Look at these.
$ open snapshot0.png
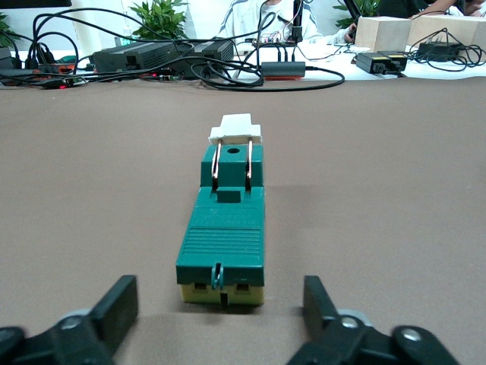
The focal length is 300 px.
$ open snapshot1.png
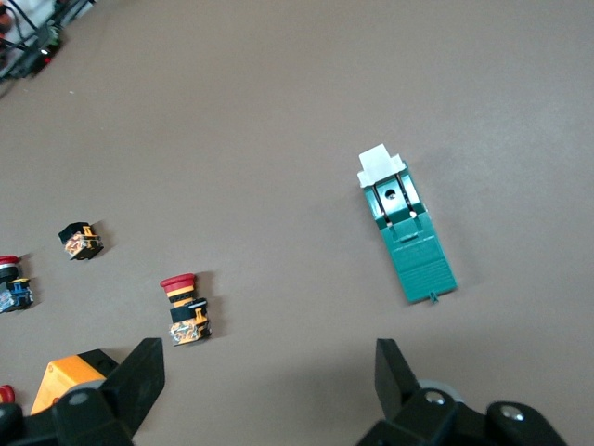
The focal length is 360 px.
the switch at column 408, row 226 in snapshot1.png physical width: 4 cm
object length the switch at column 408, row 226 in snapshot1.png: 14 cm
